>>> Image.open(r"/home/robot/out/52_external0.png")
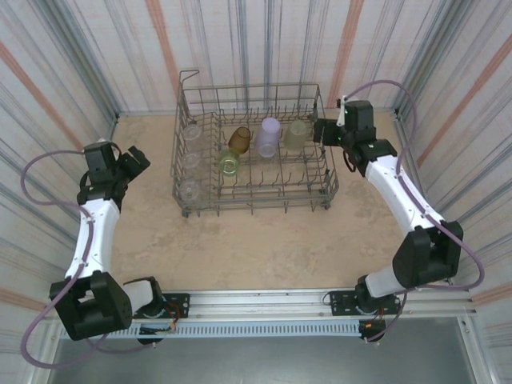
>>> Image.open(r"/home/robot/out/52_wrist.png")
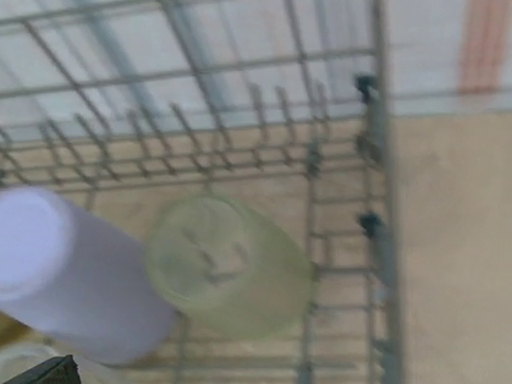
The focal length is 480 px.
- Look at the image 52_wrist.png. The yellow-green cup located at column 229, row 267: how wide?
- 64 mm
